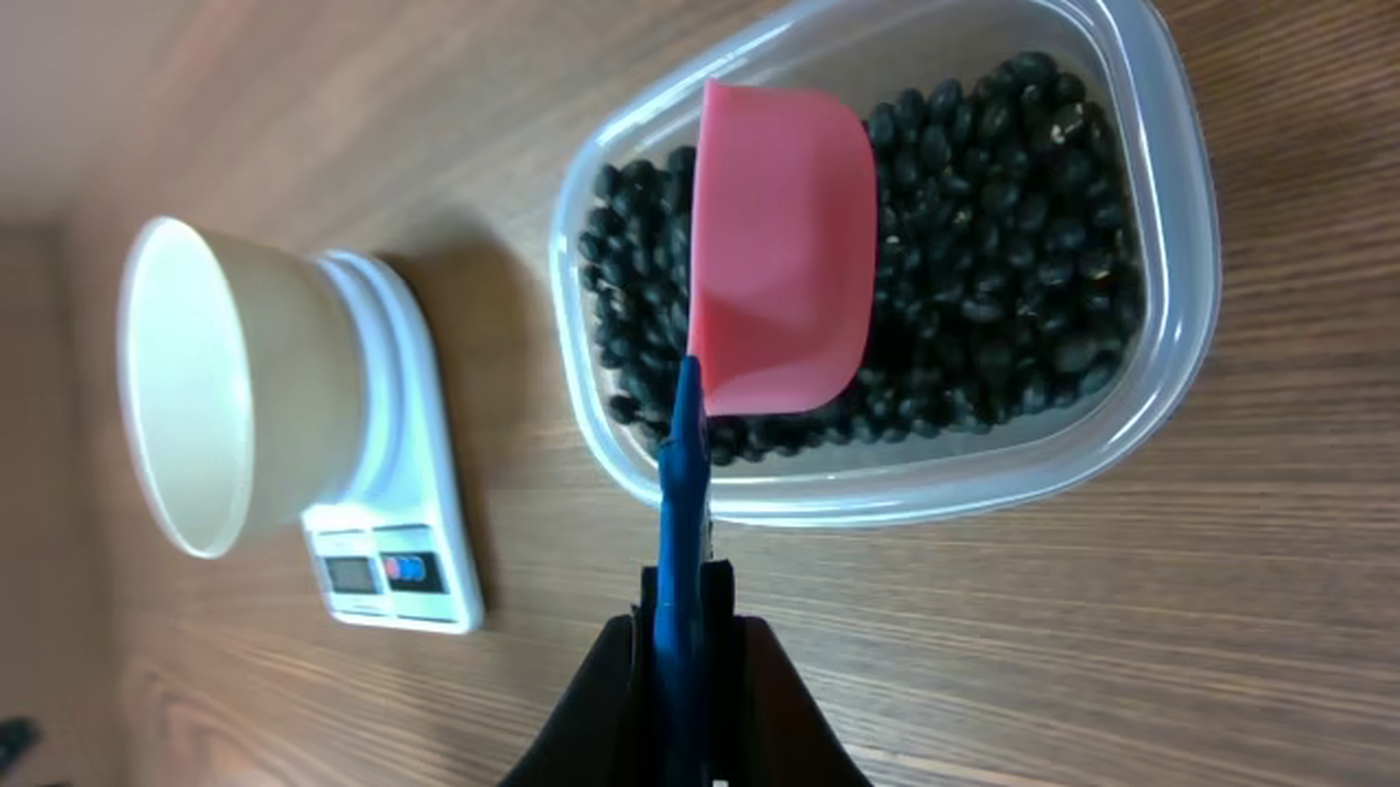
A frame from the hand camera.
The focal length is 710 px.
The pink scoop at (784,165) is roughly 3.6 cm across.
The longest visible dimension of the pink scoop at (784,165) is 6.4 cm.
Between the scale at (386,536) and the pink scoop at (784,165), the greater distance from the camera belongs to the scale.
